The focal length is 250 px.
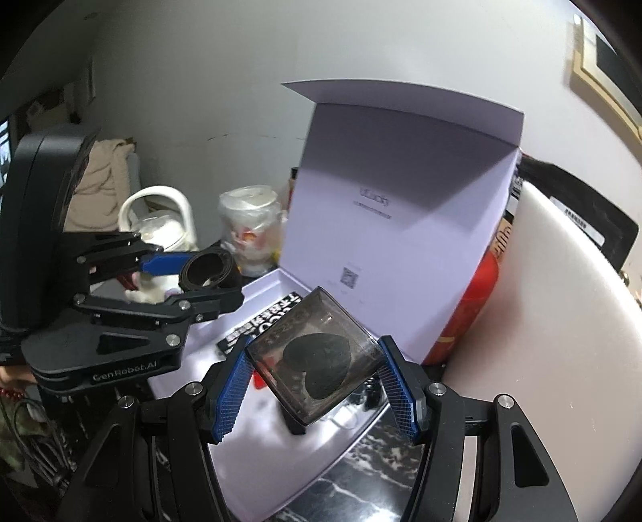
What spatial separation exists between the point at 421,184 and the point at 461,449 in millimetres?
197

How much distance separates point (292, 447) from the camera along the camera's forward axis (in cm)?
20.7

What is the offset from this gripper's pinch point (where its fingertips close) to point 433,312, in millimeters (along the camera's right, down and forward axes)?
(105, -1, 78)

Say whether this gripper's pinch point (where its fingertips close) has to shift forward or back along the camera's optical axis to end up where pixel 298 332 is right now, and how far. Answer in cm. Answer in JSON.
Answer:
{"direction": "back", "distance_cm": 2.8}

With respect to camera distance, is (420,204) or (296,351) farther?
(420,204)

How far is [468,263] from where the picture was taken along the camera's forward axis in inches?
6.95

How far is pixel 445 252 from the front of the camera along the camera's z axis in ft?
0.618

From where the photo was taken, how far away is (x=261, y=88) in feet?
1.395

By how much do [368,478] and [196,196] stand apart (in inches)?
34.18

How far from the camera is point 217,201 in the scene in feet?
2.274

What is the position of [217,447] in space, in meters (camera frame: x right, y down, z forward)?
(-0.105, 0.183, 0.198)

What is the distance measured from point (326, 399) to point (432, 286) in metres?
0.157

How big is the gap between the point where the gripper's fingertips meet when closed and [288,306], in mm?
162

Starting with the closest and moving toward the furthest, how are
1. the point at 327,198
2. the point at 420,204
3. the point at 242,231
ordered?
1. the point at 420,204
2. the point at 327,198
3. the point at 242,231

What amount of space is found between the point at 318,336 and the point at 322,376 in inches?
0.65

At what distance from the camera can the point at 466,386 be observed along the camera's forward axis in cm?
17.9

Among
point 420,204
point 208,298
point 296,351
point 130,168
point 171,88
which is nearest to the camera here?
point 296,351

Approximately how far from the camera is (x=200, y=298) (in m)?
0.136

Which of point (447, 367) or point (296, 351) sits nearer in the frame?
point (296, 351)

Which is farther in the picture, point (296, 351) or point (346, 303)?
point (346, 303)

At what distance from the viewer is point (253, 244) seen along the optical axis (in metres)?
0.375

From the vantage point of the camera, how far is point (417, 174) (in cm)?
19.0

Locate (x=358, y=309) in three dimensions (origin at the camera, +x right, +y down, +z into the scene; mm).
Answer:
(45, 38, 265)

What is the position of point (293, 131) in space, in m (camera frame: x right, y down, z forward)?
(-0.048, -0.295, 0.452)

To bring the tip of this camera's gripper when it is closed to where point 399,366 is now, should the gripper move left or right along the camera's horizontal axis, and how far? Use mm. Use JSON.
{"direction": "right", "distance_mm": 32}

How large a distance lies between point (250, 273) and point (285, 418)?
0.823ft

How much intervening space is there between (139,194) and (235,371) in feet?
0.790
